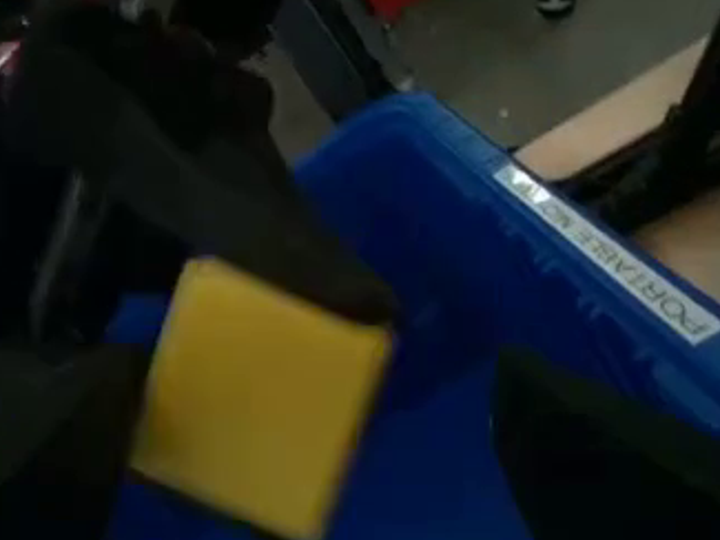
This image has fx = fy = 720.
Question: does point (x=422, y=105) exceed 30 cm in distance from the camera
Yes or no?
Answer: yes

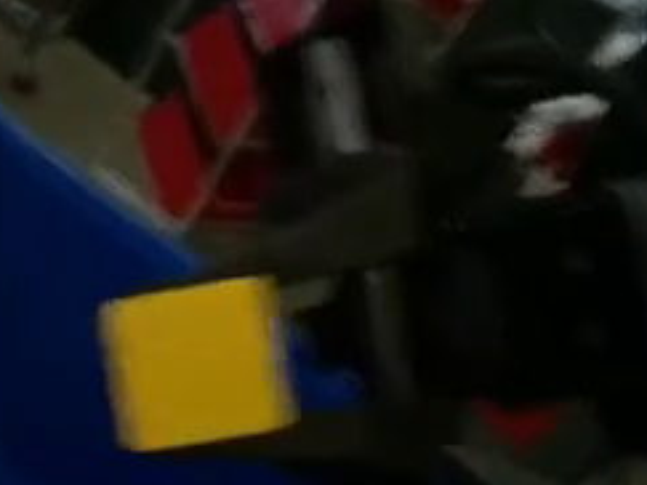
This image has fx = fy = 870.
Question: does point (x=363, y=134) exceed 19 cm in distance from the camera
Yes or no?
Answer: yes

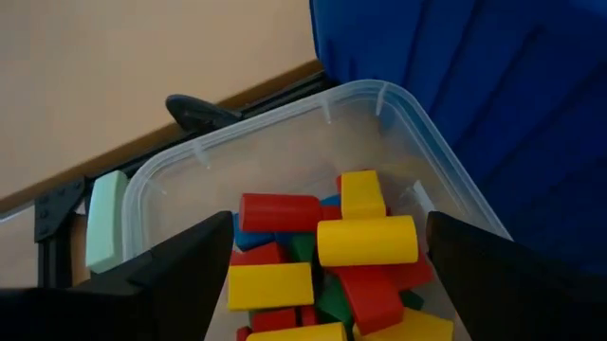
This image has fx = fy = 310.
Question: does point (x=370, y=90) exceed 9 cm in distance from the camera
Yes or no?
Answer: yes

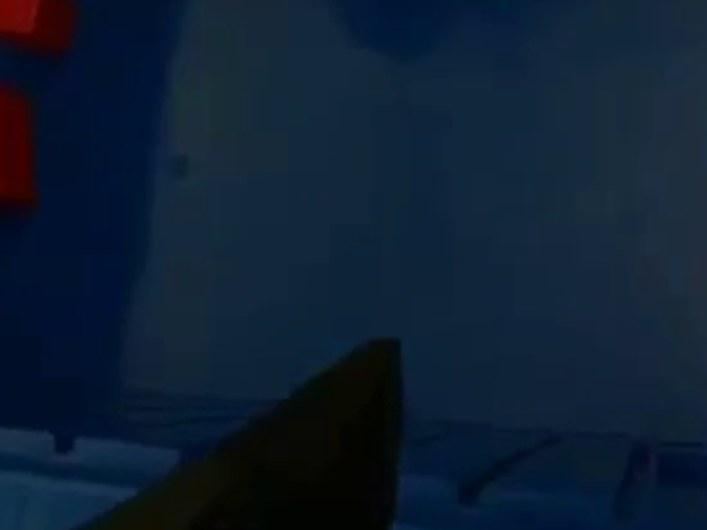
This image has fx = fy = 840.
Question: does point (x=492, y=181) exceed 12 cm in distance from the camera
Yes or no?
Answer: yes

